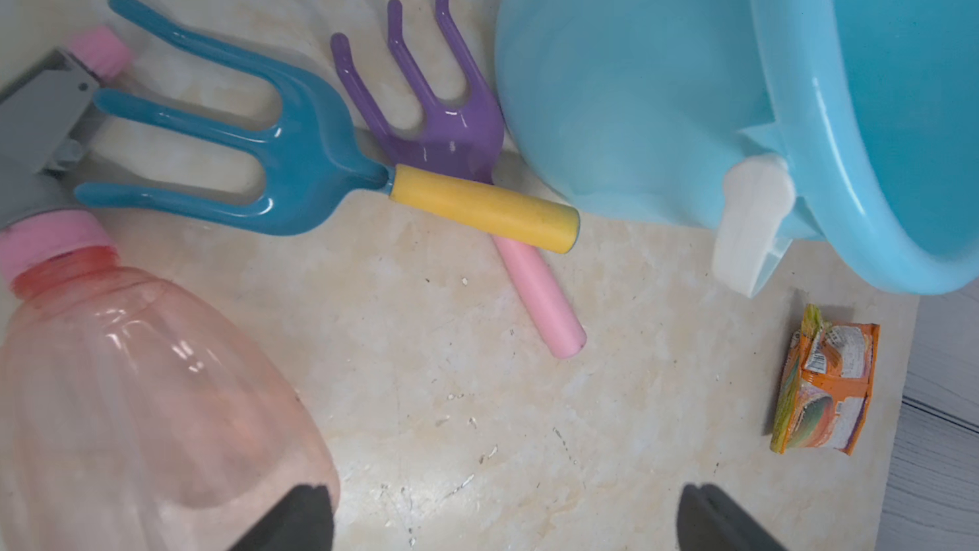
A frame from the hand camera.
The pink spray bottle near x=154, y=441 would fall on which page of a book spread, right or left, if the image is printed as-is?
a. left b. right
a
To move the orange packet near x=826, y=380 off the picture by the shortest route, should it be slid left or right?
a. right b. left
a
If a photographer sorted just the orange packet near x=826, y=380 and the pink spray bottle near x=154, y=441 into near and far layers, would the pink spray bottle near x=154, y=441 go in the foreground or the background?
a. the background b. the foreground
b
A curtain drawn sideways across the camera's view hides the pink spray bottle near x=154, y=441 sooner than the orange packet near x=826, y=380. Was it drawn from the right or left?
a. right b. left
b
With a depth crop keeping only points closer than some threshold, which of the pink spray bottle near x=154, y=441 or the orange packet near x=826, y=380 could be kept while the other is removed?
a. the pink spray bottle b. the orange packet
a
